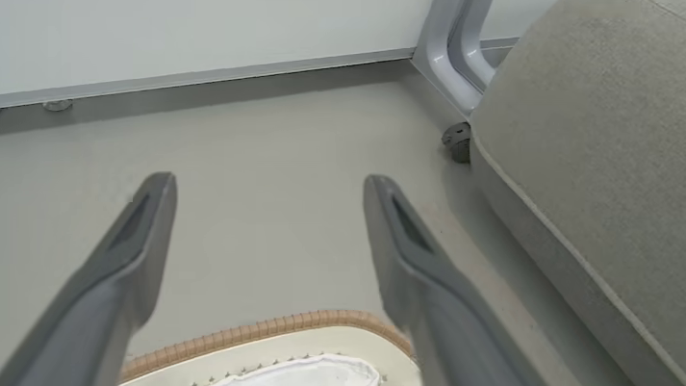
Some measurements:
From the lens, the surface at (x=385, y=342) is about 357 millimetres away.
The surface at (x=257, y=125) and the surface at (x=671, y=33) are 475 millimetres apart.
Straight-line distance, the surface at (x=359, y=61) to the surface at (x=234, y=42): 216 millimetres.
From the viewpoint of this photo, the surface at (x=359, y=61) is 744 millimetres away.
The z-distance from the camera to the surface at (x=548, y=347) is 565 millimetres.
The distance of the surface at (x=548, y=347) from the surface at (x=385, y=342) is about 290 millimetres.
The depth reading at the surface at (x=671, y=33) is 413 millimetres.
